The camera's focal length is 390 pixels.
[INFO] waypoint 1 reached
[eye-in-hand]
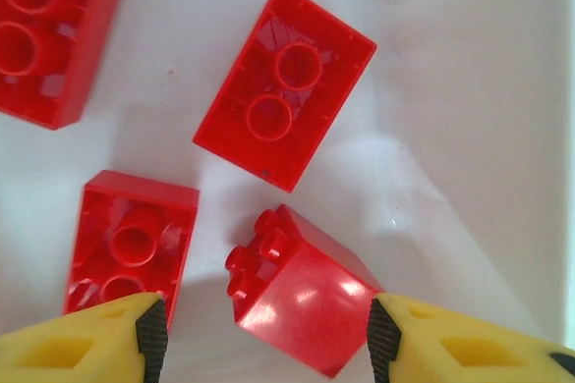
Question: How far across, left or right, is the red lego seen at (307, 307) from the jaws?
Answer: 11 mm right.

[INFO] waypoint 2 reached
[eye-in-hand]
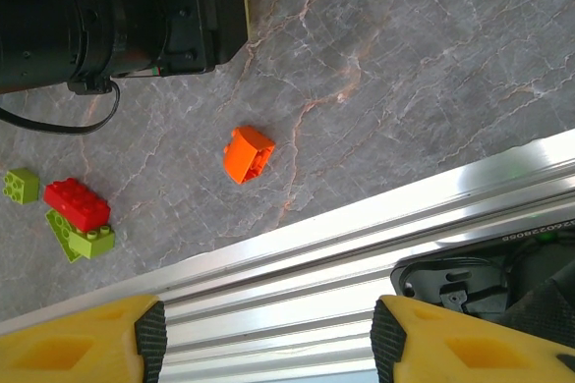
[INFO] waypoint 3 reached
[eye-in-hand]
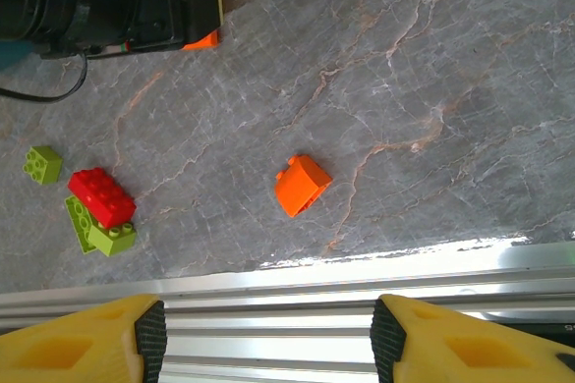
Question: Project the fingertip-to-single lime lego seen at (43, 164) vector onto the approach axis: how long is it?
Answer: Approx. 305 mm.

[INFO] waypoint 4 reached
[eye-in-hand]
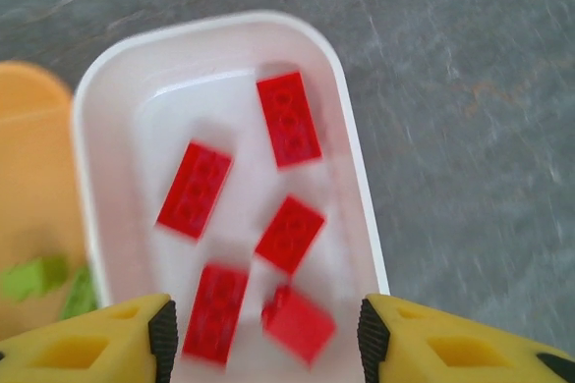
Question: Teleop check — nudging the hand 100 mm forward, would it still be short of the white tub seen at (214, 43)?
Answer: Yep.

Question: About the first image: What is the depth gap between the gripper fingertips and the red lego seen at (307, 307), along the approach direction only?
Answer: Approx. 13 mm.

